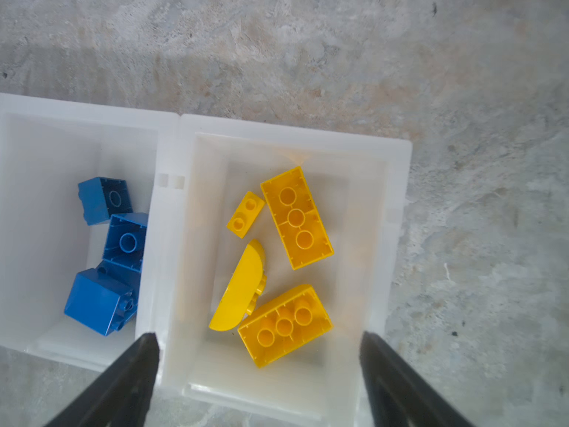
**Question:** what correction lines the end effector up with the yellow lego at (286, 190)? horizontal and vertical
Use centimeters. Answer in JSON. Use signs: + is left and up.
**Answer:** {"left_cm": -1.4, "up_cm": 1.4}

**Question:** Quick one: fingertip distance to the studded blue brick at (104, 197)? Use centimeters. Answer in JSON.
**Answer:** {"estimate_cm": 16.7}

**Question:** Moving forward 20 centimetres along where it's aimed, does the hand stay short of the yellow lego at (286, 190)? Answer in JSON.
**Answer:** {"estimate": false}

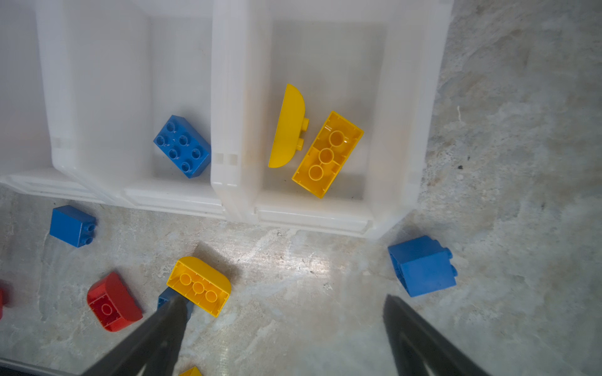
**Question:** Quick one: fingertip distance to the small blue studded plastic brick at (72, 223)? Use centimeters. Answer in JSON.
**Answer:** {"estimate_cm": 28.2}

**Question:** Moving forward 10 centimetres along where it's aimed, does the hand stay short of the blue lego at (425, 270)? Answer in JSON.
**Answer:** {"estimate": false}

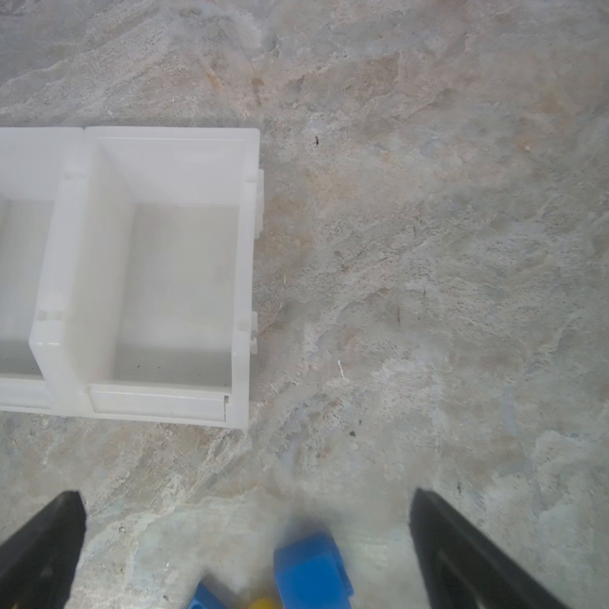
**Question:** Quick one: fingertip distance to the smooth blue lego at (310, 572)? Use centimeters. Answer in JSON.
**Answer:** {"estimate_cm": 15.9}

